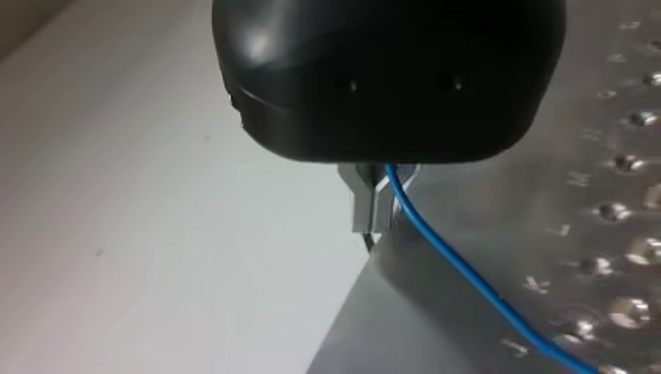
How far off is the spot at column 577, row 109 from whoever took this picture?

16.9 cm.

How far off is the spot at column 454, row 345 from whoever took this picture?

13.2 cm.

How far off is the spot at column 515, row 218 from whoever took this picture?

15.0 cm.

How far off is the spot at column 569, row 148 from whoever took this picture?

16.0 cm.

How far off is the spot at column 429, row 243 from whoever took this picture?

15.2 cm.

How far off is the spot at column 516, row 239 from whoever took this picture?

14.6 cm.

